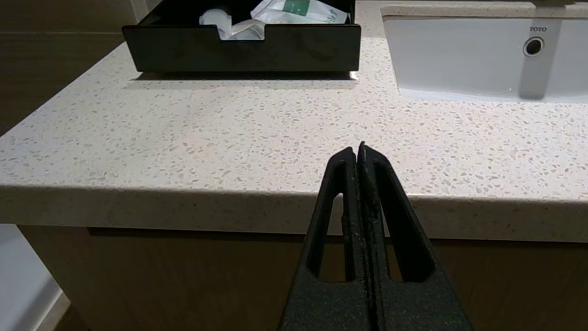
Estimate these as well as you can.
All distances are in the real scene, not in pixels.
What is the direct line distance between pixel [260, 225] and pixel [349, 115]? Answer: 12.2 cm
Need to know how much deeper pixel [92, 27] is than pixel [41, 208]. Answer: 24.4 cm
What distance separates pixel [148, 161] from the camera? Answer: 28.6 cm
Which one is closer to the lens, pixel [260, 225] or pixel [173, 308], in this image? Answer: pixel [260, 225]
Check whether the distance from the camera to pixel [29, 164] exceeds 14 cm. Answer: yep
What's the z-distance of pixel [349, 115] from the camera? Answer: 32.5 cm
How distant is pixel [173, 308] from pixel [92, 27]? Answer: 38.2 cm
